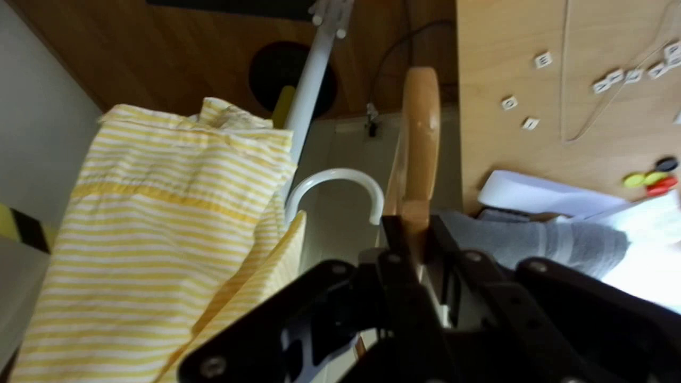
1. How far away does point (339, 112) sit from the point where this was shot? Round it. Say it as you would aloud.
One hundred sixty-five centimetres
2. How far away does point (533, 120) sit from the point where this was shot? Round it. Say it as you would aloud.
Sixty-six centimetres
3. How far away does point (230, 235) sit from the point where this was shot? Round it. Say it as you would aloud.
Thirty centimetres
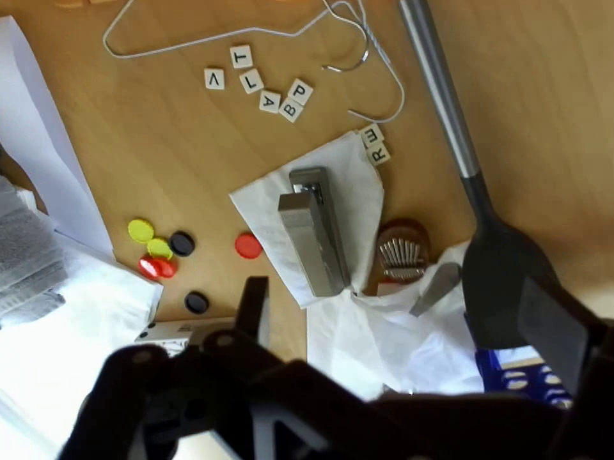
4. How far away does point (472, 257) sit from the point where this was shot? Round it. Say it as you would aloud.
Forty-six centimetres
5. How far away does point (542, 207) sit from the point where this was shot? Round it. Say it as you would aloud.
Forty-four centimetres
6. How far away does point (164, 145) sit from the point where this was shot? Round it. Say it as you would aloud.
Fifty-two centimetres
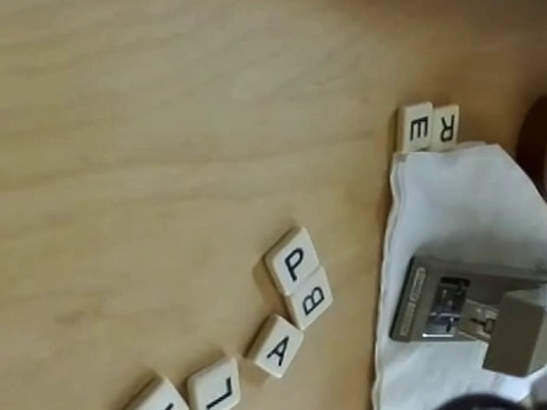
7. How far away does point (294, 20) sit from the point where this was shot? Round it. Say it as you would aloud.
Thirty centimetres
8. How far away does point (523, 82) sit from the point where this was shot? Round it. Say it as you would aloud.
Forty-one centimetres
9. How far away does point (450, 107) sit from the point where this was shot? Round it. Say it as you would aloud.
Thirty-seven centimetres
